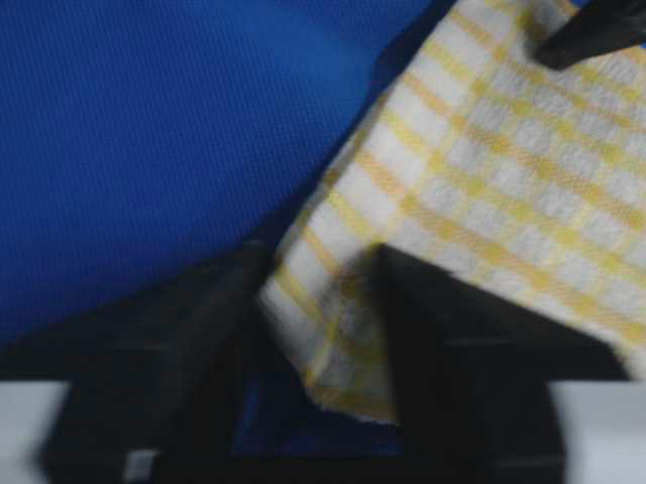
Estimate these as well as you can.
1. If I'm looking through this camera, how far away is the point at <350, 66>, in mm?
180 mm.
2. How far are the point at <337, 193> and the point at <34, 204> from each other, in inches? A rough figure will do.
3 in.
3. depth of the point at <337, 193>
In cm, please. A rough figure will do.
17 cm.
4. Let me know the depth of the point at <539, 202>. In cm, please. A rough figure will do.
17 cm.
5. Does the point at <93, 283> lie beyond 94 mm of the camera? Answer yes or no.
Yes.
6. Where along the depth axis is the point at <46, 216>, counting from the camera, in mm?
159 mm.
